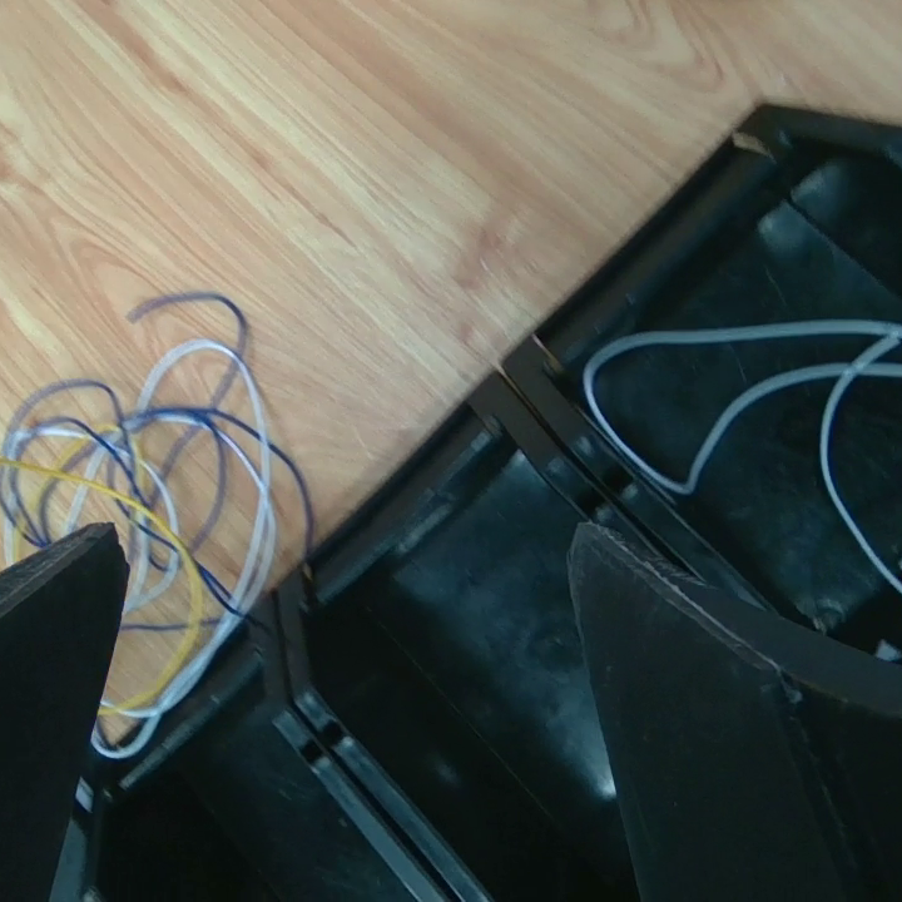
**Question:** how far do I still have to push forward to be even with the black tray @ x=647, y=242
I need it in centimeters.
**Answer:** The black tray @ x=647, y=242 is 14.3 centimeters ahead.

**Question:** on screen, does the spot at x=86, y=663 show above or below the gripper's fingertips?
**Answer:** In the photo, the spot at x=86, y=663 is below the gripper's fingertips.

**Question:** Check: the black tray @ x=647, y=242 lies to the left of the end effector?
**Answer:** No.

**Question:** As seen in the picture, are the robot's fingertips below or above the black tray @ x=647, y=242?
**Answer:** The robot's fingertips appear below the black tray @ x=647, y=242 in the picture.

